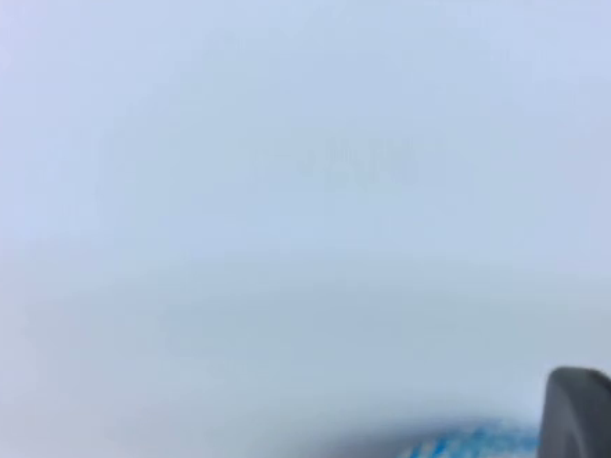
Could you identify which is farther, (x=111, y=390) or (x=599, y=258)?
(x=111, y=390)

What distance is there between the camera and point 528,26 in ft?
0.926

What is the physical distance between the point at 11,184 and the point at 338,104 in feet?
0.427

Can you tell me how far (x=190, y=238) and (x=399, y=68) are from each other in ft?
0.349

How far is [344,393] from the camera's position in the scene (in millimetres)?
376

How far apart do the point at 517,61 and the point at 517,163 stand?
0.039 metres

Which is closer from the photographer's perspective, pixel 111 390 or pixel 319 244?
pixel 319 244

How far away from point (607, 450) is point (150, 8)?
0.236 m

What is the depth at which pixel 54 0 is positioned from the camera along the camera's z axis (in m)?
0.285

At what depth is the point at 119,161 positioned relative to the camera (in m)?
0.313

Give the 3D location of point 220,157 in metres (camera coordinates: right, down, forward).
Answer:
(-0.031, -0.027, 0.310)

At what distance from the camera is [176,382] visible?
1.236 feet

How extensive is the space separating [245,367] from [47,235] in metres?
0.103

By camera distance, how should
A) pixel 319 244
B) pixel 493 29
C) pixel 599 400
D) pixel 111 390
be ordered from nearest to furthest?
pixel 599 400 < pixel 493 29 < pixel 319 244 < pixel 111 390

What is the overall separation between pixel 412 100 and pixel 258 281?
9.9 cm

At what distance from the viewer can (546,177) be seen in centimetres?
31.1

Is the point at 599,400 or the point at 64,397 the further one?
the point at 64,397

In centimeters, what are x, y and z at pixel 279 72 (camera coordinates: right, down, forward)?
(-0.9, -5.5, 29.2)

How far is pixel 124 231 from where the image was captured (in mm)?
330

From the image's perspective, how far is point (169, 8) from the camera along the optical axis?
0.286 meters

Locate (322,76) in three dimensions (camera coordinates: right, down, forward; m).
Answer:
(0.006, -0.054, 0.292)

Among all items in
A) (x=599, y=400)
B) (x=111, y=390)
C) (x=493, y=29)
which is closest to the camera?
(x=599, y=400)

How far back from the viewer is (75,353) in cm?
36.9
